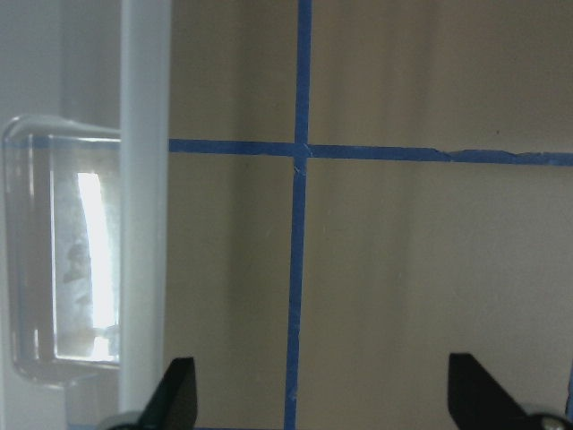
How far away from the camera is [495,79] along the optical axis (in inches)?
12.24

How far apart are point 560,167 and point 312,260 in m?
0.206

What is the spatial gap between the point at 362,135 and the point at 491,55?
111 millimetres

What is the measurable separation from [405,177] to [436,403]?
0.195m

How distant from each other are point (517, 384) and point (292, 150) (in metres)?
0.274

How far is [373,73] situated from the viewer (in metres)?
0.310

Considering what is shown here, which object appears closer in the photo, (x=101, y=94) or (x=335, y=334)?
(x=101, y=94)

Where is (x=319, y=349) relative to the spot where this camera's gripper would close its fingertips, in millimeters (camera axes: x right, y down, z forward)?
(14, 54, 185)

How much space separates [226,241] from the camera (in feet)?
1.082

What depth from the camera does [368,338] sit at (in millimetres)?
344

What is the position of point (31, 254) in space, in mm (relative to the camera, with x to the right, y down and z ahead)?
(-204, 32, 330)

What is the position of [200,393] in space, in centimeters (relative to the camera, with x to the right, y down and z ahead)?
(-7.4, 15.0, 35.0)

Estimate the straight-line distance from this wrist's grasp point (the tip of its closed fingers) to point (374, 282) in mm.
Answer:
185

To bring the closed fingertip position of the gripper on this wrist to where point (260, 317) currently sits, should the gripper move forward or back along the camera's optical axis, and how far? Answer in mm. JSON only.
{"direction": "forward", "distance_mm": 180}

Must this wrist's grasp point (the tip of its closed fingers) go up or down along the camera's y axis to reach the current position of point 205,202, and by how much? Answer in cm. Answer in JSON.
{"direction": "up", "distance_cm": 6.8}

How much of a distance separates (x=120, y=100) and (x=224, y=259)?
14.4cm

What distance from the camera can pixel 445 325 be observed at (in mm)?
342

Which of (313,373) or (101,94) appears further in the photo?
(313,373)

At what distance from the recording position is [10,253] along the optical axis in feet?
1.080

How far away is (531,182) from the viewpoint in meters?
0.324

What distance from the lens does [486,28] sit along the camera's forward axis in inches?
12.01

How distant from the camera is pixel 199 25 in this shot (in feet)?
0.997

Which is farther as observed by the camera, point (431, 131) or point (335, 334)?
point (335, 334)

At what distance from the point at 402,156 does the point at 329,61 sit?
3.55 inches

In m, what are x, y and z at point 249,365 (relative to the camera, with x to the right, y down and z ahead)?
(-0.032, 0.125, 0.347)
